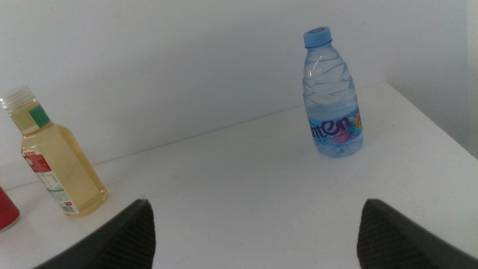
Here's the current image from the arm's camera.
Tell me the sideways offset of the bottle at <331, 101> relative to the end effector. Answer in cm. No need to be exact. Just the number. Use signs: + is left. -10
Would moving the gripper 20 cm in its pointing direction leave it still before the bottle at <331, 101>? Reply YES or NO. YES.
